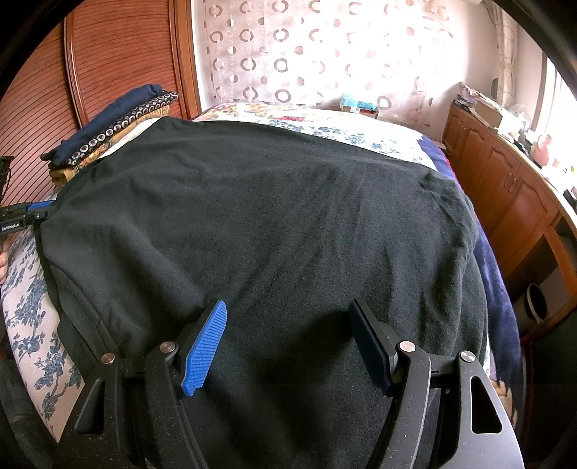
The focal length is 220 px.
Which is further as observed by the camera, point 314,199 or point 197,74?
point 197,74

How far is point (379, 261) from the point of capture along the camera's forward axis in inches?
5.26

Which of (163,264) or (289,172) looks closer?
(163,264)

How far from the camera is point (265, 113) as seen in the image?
121.6 centimetres

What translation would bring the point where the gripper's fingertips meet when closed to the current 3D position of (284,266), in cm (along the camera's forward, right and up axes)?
(0.5, -0.2, 2.6)

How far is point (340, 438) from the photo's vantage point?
0.075 meters

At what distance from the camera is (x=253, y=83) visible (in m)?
1.642

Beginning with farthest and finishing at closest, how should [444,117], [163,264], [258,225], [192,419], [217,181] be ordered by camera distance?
[444,117] > [217,181] > [258,225] > [163,264] > [192,419]

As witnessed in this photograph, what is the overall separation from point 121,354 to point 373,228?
182 mm

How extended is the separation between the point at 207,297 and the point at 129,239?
0.084 metres

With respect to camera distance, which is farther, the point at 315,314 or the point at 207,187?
the point at 207,187

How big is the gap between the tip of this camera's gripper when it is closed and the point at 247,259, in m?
0.039

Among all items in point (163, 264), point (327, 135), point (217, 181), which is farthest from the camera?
point (327, 135)

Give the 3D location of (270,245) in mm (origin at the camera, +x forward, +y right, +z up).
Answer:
(144, -10, 1)

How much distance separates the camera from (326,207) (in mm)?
163

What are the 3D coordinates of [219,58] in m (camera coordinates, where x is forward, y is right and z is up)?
(1.463, -0.608, 1.736)

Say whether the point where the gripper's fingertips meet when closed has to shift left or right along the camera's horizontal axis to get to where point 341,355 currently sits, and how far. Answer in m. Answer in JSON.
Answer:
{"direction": "right", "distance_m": 0.027}

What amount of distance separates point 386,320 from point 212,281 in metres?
0.102

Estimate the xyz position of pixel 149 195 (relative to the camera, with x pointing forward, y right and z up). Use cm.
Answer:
(17.7, -12.5, 4.8)

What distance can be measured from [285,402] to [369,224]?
0.410 ft

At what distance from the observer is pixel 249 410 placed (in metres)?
0.086

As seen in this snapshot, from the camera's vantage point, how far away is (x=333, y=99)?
163.6cm

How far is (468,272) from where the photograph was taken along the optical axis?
12.6 centimetres

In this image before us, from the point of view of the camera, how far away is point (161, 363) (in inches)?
2.40

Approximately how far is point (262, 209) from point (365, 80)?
1.990 meters

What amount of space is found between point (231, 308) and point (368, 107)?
1971 mm

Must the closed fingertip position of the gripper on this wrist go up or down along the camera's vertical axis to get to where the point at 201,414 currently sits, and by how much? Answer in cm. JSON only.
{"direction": "down", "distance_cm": 4.5}
